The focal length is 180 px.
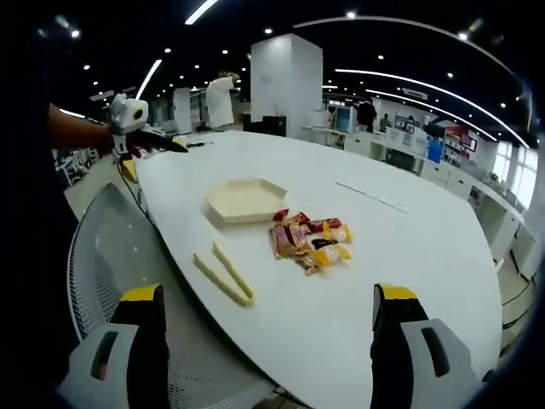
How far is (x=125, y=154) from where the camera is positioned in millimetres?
242

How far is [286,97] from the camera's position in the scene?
8.702 feet

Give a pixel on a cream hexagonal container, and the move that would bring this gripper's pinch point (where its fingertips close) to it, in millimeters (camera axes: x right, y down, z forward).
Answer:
(246, 198), offset (-74, -81, 378)

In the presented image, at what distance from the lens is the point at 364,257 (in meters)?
0.318

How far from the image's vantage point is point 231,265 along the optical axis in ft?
0.981

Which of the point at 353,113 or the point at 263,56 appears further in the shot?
the point at 263,56

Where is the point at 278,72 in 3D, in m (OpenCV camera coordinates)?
(0.162, -2.394, 2.504)

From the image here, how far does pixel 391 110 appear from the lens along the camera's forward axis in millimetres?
4704

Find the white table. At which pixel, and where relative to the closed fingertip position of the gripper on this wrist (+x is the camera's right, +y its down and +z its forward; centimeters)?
[409,256], offset (30.7, 5.3, 17.8)

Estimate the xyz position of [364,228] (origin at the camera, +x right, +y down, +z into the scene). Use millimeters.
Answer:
(236, 51, 400)

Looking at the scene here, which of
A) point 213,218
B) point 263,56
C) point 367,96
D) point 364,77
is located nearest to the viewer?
point 213,218

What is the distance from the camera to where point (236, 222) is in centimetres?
41.4

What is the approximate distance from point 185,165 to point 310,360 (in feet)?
2.918

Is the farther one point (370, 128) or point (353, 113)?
point (370, 128)

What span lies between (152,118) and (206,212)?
6.416 meters

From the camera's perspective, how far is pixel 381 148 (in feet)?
8.000

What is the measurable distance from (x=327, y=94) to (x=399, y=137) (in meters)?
4.606

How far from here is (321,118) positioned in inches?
98.18

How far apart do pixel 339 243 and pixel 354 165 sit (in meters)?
0.656
